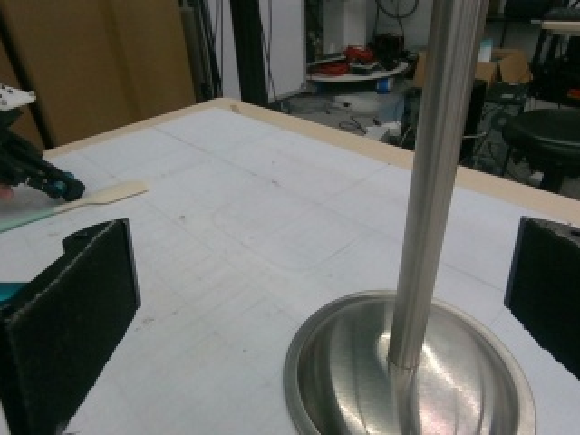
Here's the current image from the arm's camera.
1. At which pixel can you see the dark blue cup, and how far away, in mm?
dark blue cup not found
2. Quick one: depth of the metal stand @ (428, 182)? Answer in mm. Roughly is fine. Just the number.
175
